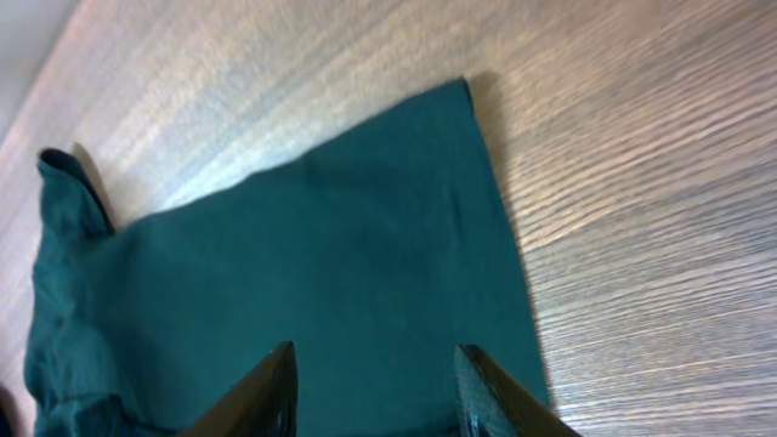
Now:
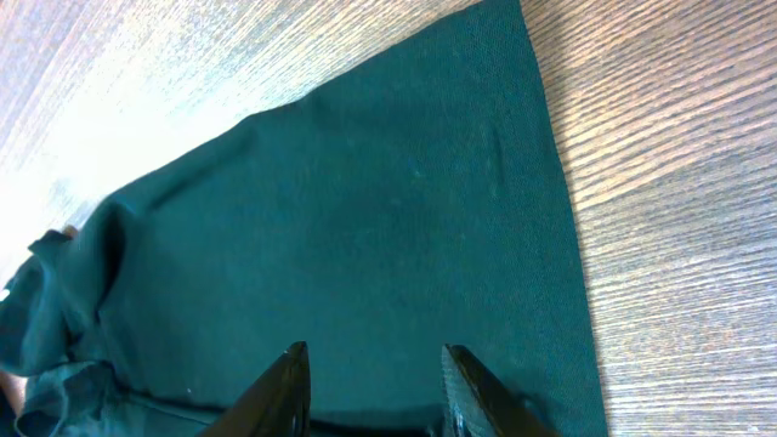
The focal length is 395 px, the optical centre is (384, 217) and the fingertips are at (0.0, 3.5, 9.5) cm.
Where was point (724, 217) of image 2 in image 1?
[635, 258]
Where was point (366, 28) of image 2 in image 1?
[350, 102]
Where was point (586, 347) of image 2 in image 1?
[537, 372]
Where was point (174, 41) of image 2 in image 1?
[190, 108]
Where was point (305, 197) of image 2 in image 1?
[298, 242]
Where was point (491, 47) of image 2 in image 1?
[446, 123]
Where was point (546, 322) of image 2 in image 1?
[503, 351]
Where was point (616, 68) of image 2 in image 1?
[545, 138]
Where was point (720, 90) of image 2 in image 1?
[623, 157]
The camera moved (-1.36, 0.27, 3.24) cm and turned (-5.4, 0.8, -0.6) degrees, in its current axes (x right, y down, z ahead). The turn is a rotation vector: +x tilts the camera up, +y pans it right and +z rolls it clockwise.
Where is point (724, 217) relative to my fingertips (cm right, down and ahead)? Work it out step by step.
In image 1: (635, 258)
Lens distortion: small
With the camera's turn undone = (635, 258) rotated by (5.4, -0.8, 0.6) degrees = (626, 223)
Parallax in x = 626 − 724 = -98 px
Pixels from centre = 626 − 384 = 242 px
Depth = (focal length × move right − pixels from centre × move ahead) / parallax = (395 × (-1.36) − 242 × 3.24) / (-98) = (-537.2 − 784.08) / (-98) = -1321.28 / (-98) = 13.5 cm
Right of the camera ≈ 11.8 cm
Down from the camera ≈ 0.0 cm
From the fingertips = (right, down, depth) − fingertips = (11.8, 0.0, 13.5) − (0.0, 3.5, 9.5) = (11.8, -3.5, 4.0) cm
Would closing now pinch that exact spot? no
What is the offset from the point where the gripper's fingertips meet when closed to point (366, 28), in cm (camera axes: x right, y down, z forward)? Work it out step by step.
In image 1: (350, 102)
Lens distortion: small
With the camera's turn undone = (350, 102) rotated by (5.4, -0.8, 0.6) degrees = (345, 60)
Parallax in y = 60 − 28 = 32 px
Pixels from centre = 60 − 217 = -157 px
Depth = (focal length × move down − pixels from centre × move ahead) / parallax = (395 × 0.27 − (-157) × 3.24) / 32 = (106.65 − (-508.68)) / 32 = 615.33 / 32 = 19.2 cm
Right of the camera = (x − centre x) × depth / focal length = (366 − 384) × 19.2 / 395 = -0.9 cm
Down from the camera = (y − centre y) × depth / focal length = (28 − 217) × 19.2 / 395 = -9.2 cm
From the fingertips = (right, down, depth) − fingertips = (-0.9, -9.2, 19.2) − (0.0, 3.5, 9.5) = (-0.9, -12.7, 9.7) cm
Would closing now pinch that exact spot? no
